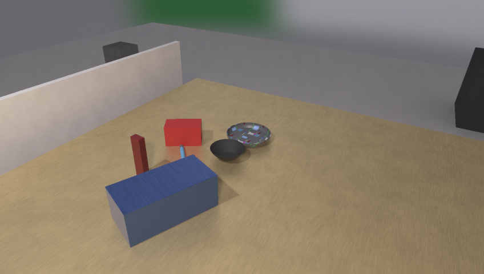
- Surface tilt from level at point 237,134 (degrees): 0
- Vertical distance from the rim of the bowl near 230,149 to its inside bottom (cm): 2.7
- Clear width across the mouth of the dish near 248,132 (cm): 12.3
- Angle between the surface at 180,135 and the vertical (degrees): 0
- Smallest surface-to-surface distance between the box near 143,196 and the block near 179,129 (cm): 16.5
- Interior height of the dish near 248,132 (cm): 1.5
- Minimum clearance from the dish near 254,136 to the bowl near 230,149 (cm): 1.1
